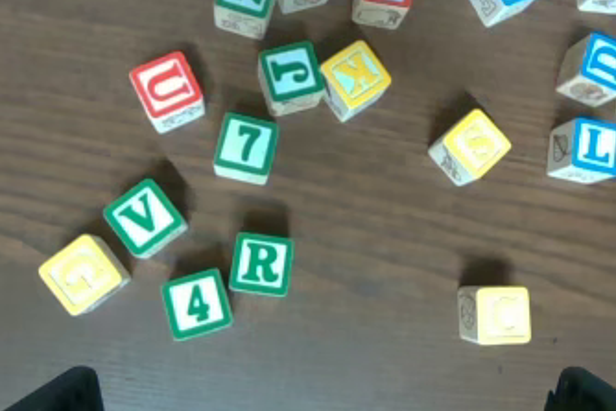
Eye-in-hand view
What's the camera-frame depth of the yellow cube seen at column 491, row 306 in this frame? 12.7 in
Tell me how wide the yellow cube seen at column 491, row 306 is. 1.5 in
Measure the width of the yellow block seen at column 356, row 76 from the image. 1.2 in
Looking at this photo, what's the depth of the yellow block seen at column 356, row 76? 13.1 in
